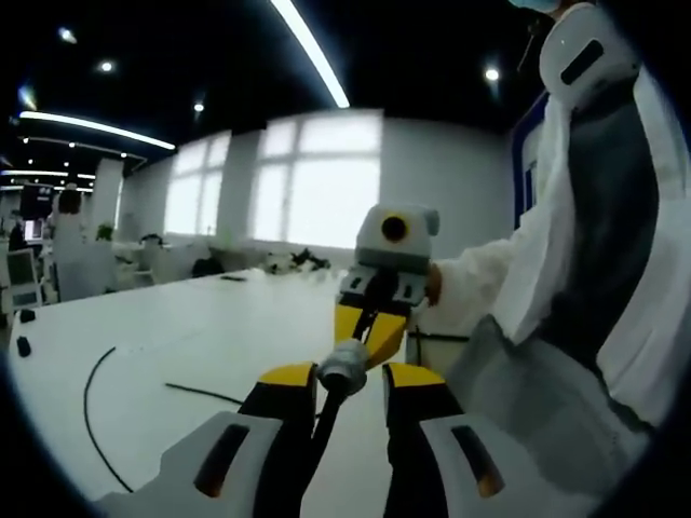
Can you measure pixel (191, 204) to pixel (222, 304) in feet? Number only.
9.7
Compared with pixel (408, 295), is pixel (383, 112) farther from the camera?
Yes
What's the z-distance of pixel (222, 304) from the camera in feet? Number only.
2.7
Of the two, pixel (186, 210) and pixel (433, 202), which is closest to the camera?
pixel (433, 202)
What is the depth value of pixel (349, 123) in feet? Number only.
7.7
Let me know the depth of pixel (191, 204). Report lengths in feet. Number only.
9.3
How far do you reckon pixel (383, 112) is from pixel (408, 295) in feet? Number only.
8.9
